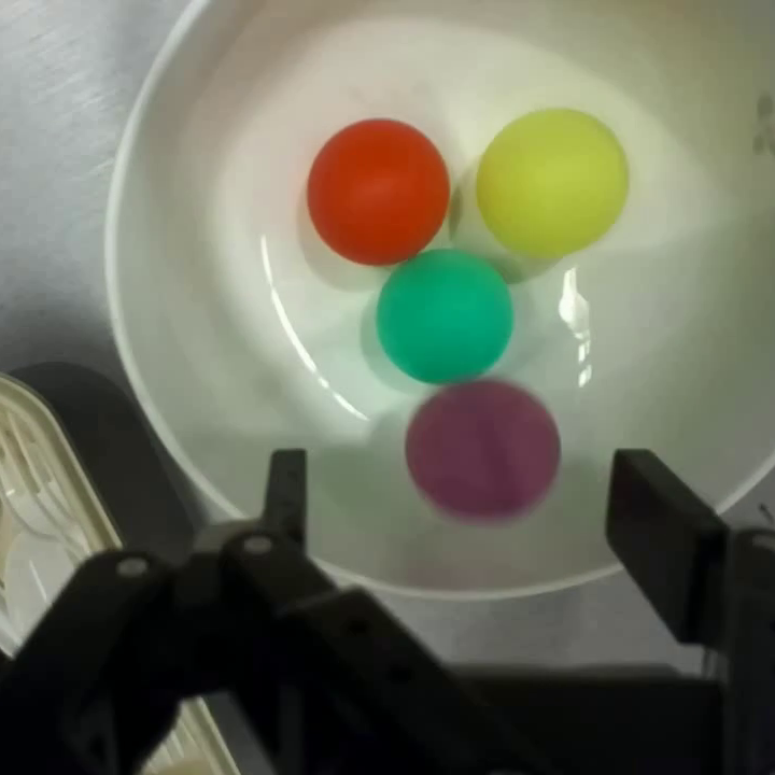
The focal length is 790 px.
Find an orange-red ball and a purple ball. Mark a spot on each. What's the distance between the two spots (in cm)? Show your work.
Orange-red ball: pixel (378, 175), depth ~ 21.0 cm
Purple ball: pixel (483, 450), depth ~ 22.9 cm
Offset across the image ~ 8.1 cm
Depth offset = 22.9 - 21.0 = 1.9 cm
Total distance = sqrt(offset across the image**2 + depth offset**2) = sqrt(8.1**2 + 1.9**2) = 8.3 cm
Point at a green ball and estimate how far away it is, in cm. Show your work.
Location: (446, 310)
Edge pixels: (378, 316), (512, 316)
Apparent size = 512 - 378 = 134 px
Physical size ~ 3.8 cm
Depth = focal length * physical size / apparent size = 790 * 3.8 / 134 = 22.4 cm
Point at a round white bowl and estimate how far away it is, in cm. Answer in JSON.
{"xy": [689, 324], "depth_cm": 22.9}
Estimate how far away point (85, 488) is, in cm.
24.3
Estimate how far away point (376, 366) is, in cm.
25.5
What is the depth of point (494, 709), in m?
0.088
